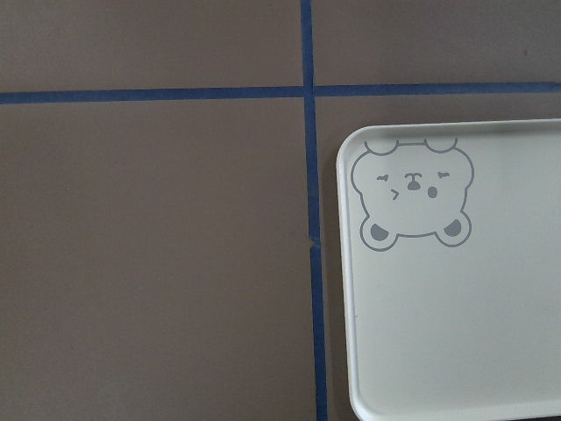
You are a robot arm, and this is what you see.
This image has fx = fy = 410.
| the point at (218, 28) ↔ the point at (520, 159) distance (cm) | 30 |
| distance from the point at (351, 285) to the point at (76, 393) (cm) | 26 |
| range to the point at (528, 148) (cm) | 38 |
